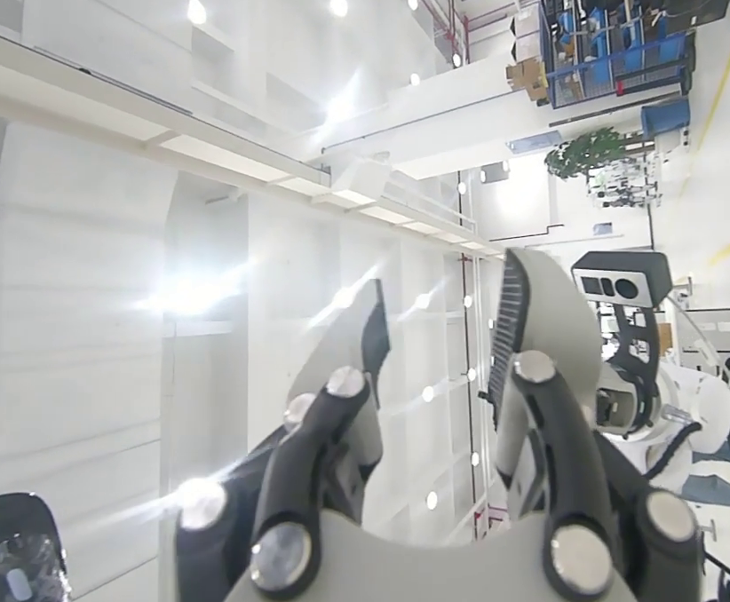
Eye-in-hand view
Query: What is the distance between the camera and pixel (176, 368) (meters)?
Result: around 4.72 m
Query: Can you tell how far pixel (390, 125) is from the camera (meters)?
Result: around 5.90 m
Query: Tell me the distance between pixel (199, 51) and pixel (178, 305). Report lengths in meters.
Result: around 2.77 m
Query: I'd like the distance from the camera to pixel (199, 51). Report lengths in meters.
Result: around 4.52 m
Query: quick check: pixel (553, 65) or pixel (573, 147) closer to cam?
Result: pixel (553, 65)
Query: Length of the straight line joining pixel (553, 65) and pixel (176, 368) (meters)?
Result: around 5.51 m
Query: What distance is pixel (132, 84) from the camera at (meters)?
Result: around 4.01 m
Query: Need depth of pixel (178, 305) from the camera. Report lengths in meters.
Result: around 4.83 m
